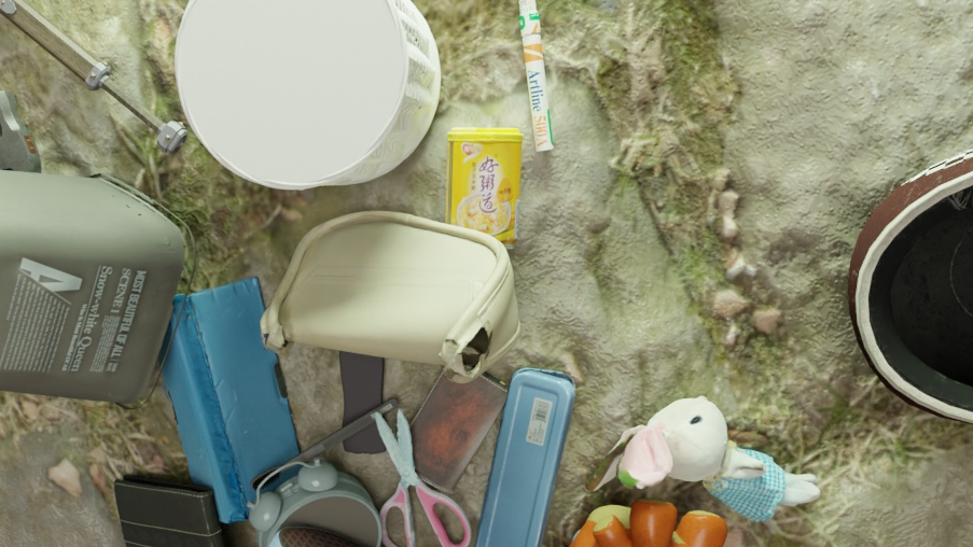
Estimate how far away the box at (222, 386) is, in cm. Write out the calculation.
Opposite edges: (190, 293), (246, 519)
Real size ~ 23.6 cm
Size in the image = sqrt((246 - 190)**2 + (519 - 293)**2) = 233 px
Focal length ~ 990 px
Depth = focal length * real size / size in the image = 990 * 23.6 / 233 = 100.3 cm
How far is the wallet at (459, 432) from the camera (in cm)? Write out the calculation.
Opposite edges: (488, 376), (423, 481)
Real size ~ 12.2 cm
Size in the image = sqrt((488 - 423)**2 + (481 - 376)**2) = 123 px
Depth = focal length * real size / size in the image = 990 * 12.2 / 123 = 98.2 cm
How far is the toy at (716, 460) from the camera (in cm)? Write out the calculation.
Opposite edges: (608, 454), (819, 494)
Real size ~ 19.6 cm
Size in the image = sqrt((819 - 608)**2 + (494 - 454)**2) = 215 px
Depth = focal length * real size / size in the image = 990 * 19.6 / 215 = 90.3 cm
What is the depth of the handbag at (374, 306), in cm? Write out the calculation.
Opposite edges: (277, 288), (520, 329)
Real size ~ 21.3 cm
Size in the image = sqrt((520 - 277)**2 + (329 - 288)**2) = 246 px
Depth = focal length * real size / size in the image = 990 * 21.3 / 246 = 85.7 cm
